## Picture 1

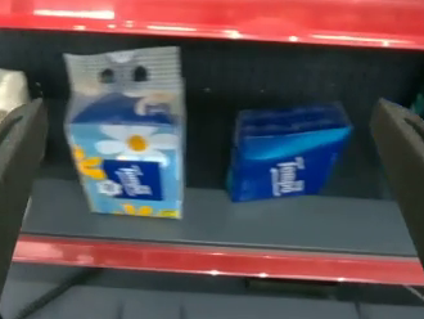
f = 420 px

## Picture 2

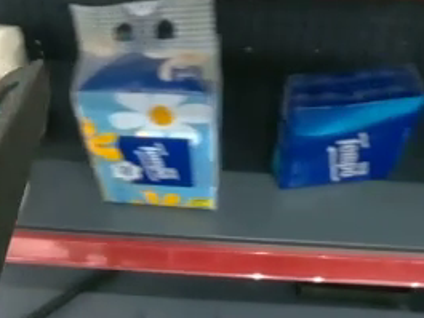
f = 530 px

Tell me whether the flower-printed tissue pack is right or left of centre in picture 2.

left

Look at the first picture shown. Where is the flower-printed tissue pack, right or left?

left

